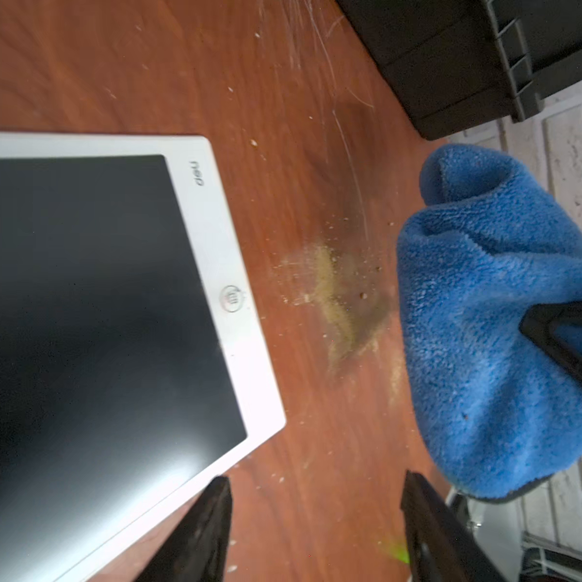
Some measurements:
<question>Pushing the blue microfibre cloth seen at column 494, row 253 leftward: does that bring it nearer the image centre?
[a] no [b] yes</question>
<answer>b</answer>
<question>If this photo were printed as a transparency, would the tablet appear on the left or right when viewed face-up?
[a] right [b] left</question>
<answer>b</answer>
